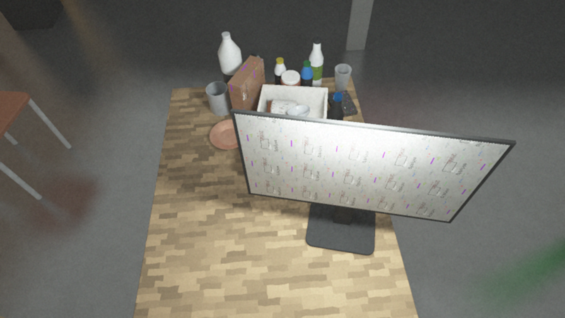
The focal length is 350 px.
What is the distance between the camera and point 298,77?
4.611 feet

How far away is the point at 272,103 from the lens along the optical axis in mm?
1370

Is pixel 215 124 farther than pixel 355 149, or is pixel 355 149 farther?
pixel 215 124

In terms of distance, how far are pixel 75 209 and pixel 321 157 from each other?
1.744 metres

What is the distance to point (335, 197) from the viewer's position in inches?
39.02

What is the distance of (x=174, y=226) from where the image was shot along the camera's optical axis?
116.8 cm

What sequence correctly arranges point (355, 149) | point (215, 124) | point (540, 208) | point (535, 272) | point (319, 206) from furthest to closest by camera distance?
1. point (540, 208)
2. point (535, 272)
3. point (215, 124)
4. point (319, 206)
5. point (355, 149)

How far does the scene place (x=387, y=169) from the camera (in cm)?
84.1

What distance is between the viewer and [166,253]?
111.2cm

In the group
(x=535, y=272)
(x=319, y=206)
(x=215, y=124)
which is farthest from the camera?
(x=535, y=272)

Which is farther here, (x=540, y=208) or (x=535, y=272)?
(x=540, y=208)

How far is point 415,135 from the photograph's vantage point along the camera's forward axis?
0.728m

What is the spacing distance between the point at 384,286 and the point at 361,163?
43.1 cm

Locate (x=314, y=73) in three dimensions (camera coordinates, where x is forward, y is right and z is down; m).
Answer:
(1.479, 0.139, -0.365)

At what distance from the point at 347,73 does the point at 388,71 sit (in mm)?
1265

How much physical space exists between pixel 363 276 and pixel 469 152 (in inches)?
19.95

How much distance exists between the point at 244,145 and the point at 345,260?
1.649 feet

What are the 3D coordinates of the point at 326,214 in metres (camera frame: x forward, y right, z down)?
(1.163, 0.149, 0.188)

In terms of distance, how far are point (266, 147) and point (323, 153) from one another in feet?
0.467

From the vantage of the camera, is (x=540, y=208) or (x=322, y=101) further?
(x=540, y=208)

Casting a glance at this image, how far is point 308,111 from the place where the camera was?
50.71 inches

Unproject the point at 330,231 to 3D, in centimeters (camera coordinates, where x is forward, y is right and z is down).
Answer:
(112.9, 15.7, 23.5)

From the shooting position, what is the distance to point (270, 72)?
103.85 inches
